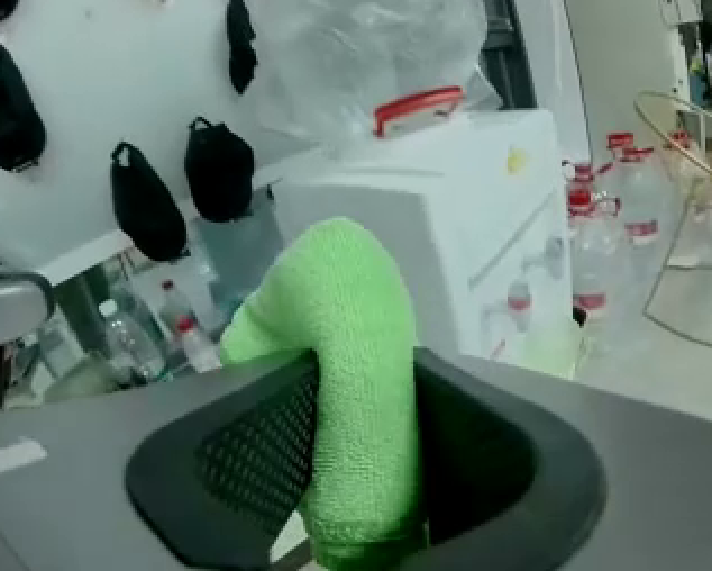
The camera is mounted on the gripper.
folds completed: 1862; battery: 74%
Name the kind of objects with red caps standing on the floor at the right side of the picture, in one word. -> Bottles
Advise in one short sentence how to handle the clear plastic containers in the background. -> Grip them gently so the thin plastic doesn't get crushed.
Distance of the green cloth @ 347,374 from the lens? -> Maybe 9.9 cm.
From where the camera stands, is pixel 510,52 or pixel 342,345 closer? -> Going with pixel 342,345.
From the camera's point of view, which is nearer: pixel 409,185 or pixel 609,147? -> Closer: pixel 409,185
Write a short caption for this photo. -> Gripper holding a green cloth
Hey, which is nearer the camera, pixel 178,169 or pixel 358,428? -> Pixel 358,428, it seems.
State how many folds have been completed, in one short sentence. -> 1862 folds have been completed.
